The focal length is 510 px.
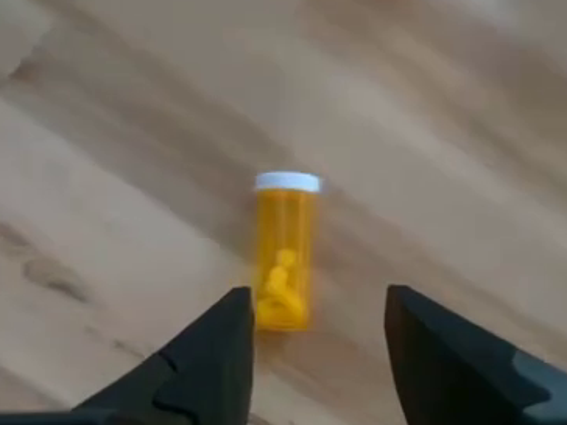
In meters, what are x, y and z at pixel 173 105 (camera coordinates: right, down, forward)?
(-0.050, -0.049, 0.229)

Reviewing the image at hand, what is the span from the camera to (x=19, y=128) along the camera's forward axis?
0.727 ft

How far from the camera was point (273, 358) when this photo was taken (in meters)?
0.21

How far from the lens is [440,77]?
0.24 m

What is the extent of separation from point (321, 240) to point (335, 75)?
78mm

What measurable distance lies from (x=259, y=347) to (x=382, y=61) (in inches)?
5.67

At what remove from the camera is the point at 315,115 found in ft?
0.77

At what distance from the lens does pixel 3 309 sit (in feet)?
0.68

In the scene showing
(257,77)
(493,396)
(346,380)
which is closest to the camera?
(493,396)

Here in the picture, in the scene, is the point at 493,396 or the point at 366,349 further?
the point at 366,349

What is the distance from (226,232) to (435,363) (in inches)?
5.93

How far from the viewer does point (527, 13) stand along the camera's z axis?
0.25 meters

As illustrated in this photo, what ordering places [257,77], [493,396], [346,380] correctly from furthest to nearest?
1. [257,77]
2. [346,380]
3. [493,396]

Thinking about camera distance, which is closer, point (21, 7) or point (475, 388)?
point (475, 388)

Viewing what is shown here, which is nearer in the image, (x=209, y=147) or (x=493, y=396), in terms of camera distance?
(x=493, y=396)

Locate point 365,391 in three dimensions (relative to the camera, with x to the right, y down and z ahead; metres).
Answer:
(0.035, 0.077, 0.214)

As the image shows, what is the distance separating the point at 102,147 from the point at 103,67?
0.123 ft

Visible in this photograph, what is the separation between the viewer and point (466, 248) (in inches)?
9.00

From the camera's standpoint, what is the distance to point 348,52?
24.0 cm

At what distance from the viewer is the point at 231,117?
0.23 meters

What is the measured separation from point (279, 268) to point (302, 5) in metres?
0.13

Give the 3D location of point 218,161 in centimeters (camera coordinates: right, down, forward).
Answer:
(-2.9, -2.3, 22.6)
